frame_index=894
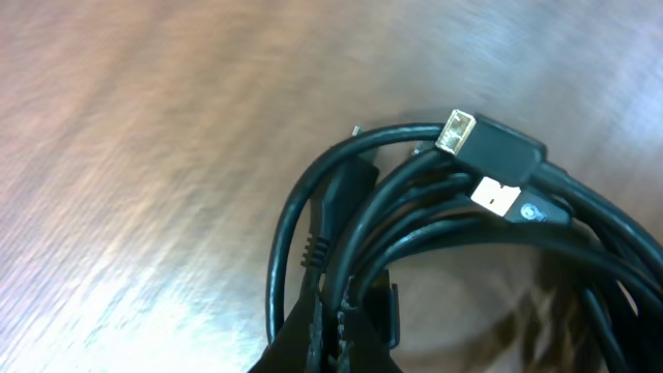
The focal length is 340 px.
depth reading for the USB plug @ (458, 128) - 10.1 centimetres
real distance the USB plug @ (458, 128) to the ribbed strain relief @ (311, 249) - 5.8 centimetres
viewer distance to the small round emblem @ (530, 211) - 10.1 centimetres
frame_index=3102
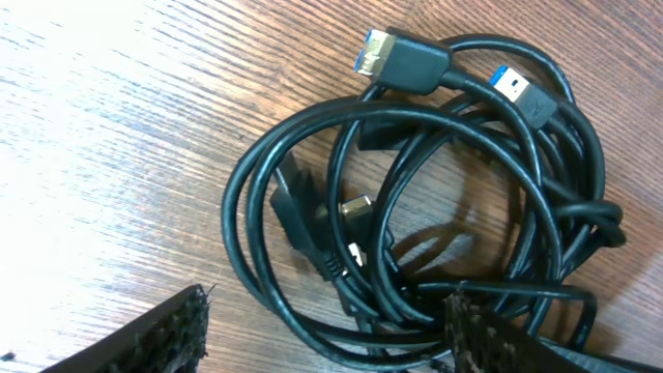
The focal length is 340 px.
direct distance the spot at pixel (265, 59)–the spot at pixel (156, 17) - 3.8 centimetres
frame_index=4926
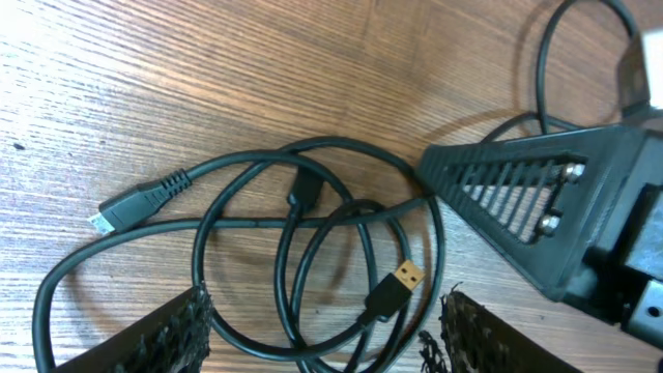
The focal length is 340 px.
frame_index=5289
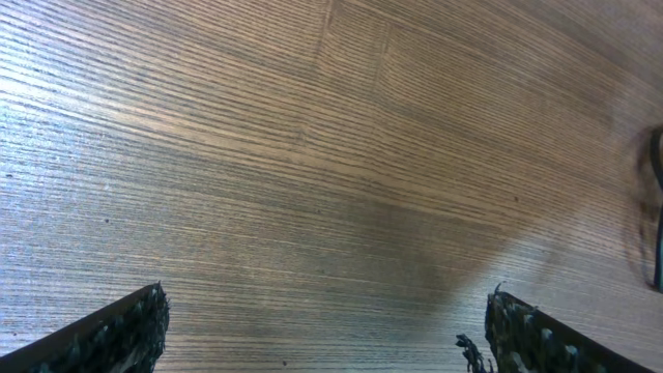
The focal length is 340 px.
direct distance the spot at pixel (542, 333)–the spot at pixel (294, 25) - 16.8 centimetres
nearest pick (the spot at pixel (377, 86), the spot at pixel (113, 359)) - the spot at pixel (113, 359)
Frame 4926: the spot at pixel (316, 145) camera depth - 18.6 centimetres
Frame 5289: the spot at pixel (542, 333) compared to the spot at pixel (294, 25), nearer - the spot at pixel (542, 333)
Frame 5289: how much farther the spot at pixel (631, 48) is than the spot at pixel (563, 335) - 21.2 centimetres
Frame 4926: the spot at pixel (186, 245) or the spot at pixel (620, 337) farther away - the spot at pixel (620, 337)
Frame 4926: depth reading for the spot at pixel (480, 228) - 14.5 centimetres
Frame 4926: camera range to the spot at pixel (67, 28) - 14.1 centimetres
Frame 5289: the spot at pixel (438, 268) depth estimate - 20.8 centimetres
